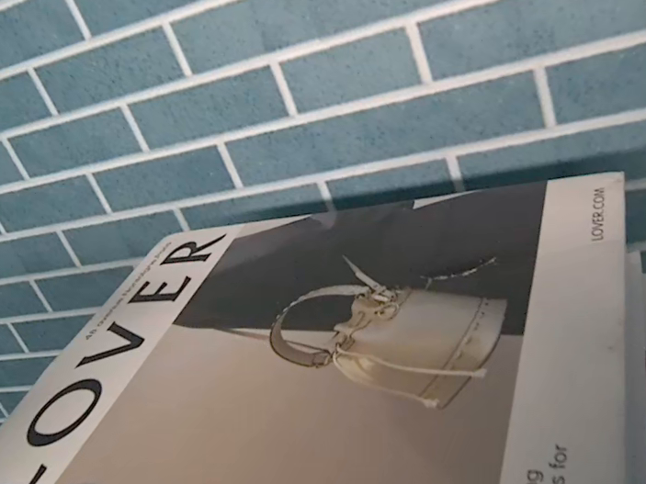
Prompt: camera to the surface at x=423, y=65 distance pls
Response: 358 mm

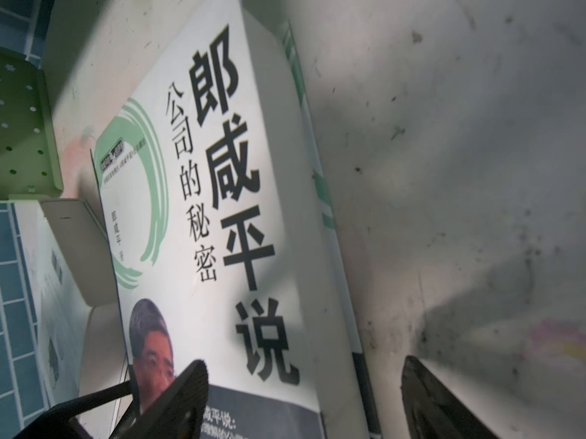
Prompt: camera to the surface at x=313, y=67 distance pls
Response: 120 mm

